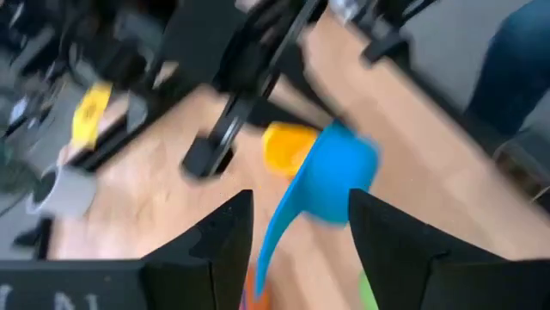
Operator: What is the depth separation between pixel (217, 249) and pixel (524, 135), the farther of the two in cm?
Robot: roughly 14.7 cm
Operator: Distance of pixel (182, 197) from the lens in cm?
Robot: roughly 44.3 cm
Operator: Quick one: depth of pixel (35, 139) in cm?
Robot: roughly 323.5 cm
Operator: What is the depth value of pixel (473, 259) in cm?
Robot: roughly 5.7 cm
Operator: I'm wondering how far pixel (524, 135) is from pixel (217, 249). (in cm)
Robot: roughly 25.3 cm
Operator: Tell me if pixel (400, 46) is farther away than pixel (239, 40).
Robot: yes
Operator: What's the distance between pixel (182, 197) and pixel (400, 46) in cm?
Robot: roughly 38.1 cm
